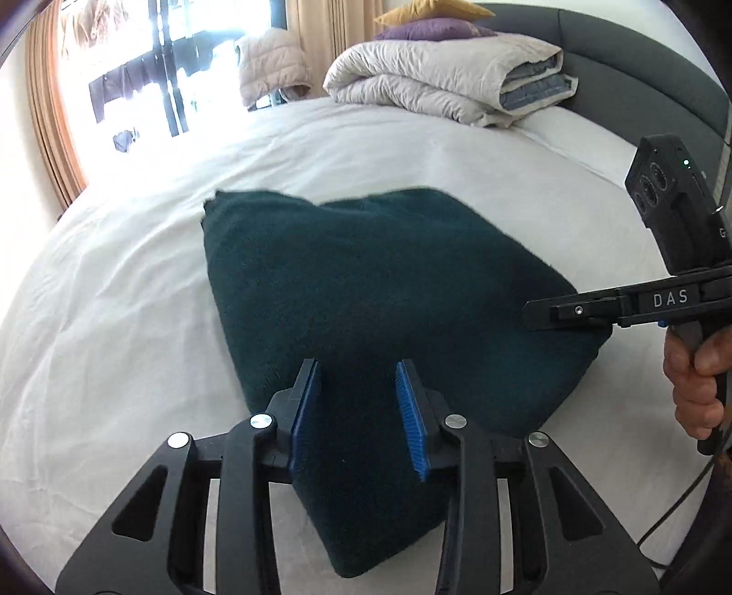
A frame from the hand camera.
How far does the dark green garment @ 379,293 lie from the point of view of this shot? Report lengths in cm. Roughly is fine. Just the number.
16
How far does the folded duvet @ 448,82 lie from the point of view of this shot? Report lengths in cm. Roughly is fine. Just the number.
69
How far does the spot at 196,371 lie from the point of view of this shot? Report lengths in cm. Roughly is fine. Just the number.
16
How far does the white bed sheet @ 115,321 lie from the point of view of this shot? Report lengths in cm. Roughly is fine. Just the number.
20
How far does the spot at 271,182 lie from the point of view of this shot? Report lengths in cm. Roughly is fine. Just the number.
38
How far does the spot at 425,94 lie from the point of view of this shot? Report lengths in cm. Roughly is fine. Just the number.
78
